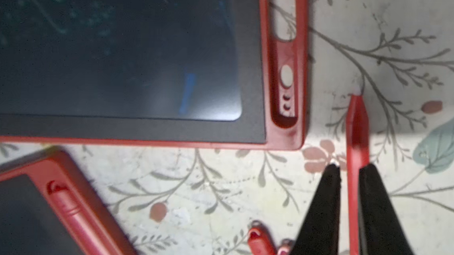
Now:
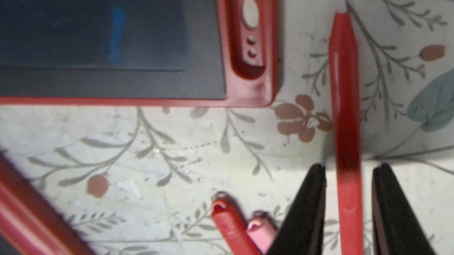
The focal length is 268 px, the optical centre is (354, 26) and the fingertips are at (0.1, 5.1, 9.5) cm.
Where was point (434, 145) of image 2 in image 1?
[437, 185]
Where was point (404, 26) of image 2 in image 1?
[408, 85]
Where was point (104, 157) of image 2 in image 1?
[166, 188]
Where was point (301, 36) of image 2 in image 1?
[325, 93]
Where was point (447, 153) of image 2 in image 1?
[449, 193]
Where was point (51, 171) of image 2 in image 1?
[124, 198]
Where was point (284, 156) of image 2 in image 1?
[309, 191]
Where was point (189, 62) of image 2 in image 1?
[239, 114]
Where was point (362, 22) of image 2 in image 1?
[374, 83]
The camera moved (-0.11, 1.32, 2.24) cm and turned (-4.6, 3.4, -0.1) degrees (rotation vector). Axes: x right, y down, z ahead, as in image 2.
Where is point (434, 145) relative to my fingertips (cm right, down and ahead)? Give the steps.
Match in image 1: (437, 185)
Lens distortion: small
Without the rotation = (437, 185) rotated by (4.6, -3.4, 0.1) degrees = (417, 155)
Disparity in x = 417 - 434 = -17 px
Pixels from centre = 417 - 354 = 63 px
Depth = (focal length * move right - pixels from centre * move ahead) / disparity = (268 * (-0.11) - 63 * 2.24) / (-17) = (-29.48 - 141.12) / (-17) = -170.6 / (-17) = 10.0 cm
Right of the camera ~ 3.0 cm
Down from the camera ~ 4.1 cm
From the fingertips = (right, down, depth) - fingertips = (3.0, 4.1, 10.0) - (0.1, 5.1, 9.5) = (2.9, -1.0, 0.5) cm
Between the fingers? maybe
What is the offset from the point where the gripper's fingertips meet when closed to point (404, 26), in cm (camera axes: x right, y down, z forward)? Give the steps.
Match in image 1: (408, 85)
Lens distortion: small, but non-square pixels can throw off triangulation
Depth ~ 8.4 cm
Right of the camera = (x - centre x) * depth / focal length = (404 - 354) * 8.4 / 268 = 1.6 cm
Down from the camera = (y - centre y) * depth / focal length = (26 - 26) * 8.4 / 268 = 0.0 cm
From the fingertips = (right, down, depth) - fingertips = (1.6, 0.0, 8.4) - (0.1, 5.1, 9.5) = (1.5, -5.1, -1.1) cm
Between the fingers? no
